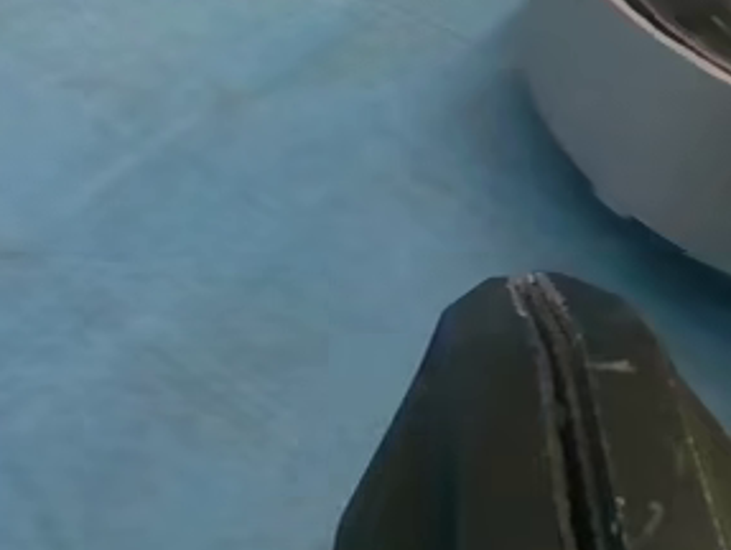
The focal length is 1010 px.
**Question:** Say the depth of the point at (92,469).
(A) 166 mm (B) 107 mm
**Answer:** B

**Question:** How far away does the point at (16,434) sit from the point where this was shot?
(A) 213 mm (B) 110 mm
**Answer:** B

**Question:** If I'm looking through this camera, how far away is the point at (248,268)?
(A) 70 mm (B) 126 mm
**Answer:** B

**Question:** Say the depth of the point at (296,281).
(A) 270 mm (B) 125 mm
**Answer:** B

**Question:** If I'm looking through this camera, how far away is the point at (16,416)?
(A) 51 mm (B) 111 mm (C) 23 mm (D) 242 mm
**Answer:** B

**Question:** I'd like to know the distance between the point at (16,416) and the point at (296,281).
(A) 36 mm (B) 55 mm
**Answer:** A

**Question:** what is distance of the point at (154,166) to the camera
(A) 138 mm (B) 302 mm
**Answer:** A

